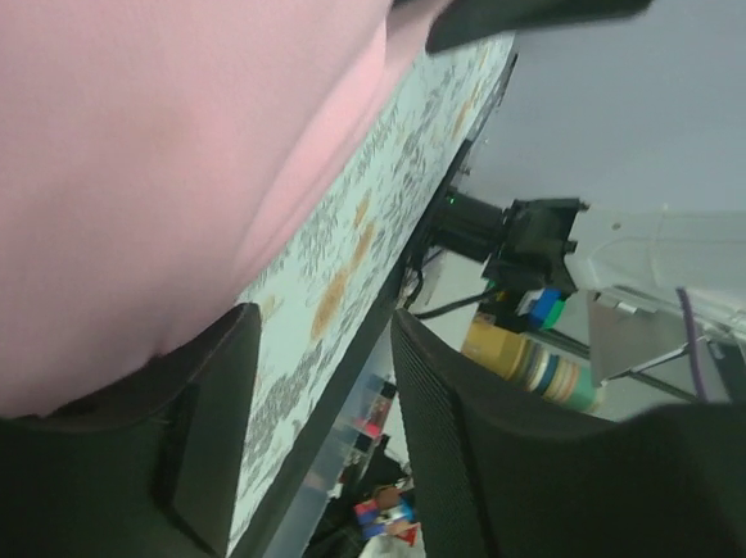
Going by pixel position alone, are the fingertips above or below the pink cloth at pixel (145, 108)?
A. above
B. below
B
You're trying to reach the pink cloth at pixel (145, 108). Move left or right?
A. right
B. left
B
